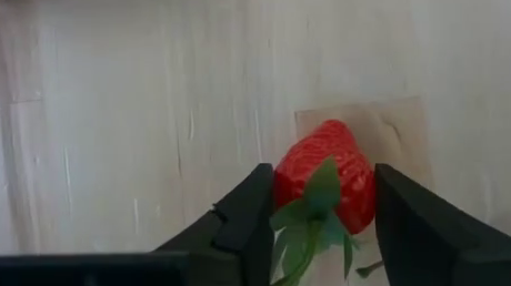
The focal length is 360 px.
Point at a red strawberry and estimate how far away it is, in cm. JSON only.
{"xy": [324, 184], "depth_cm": 9.4}
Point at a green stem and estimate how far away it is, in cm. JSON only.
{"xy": [364, 271], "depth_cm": 12.2}
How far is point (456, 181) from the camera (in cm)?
12.2
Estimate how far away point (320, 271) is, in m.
0.123
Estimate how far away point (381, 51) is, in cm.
12.7
